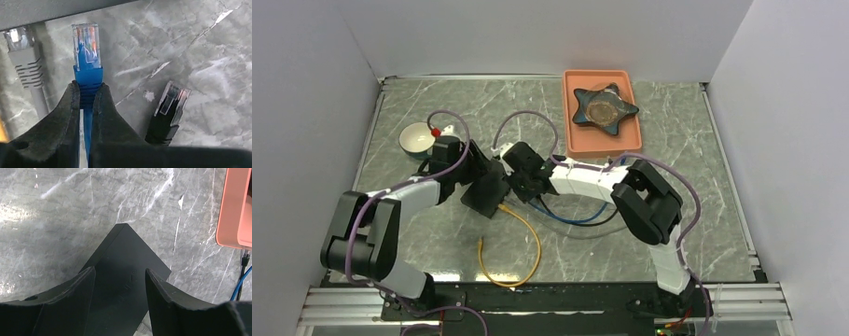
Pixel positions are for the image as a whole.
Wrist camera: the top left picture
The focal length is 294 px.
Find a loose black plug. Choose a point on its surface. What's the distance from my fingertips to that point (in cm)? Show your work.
Where the fingertips would meet: pixel (88, 91), depth ≈ 14.9 cm
Loose black plug: pixel (168, 109), depth ≈ 15.4 cm
Forward = object depth − fingertip depth = 15.4 − 14.9 = 0.5 cm
Right of the fingertips ≈ 4.2 cm
Down from the fingertips ≈ 1.0 cm
Straight-line distance = √(forward² + right² + down²) = √(0.5² + 4.2² + 1.0²) = 4.3 cm
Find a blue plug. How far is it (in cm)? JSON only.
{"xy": [86, 45], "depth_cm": 13.3}
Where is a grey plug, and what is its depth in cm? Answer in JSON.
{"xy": [22, 52], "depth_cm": 14.0}
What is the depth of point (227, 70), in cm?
15.6
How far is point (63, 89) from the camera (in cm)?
16.3
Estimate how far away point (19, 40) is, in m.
0.138
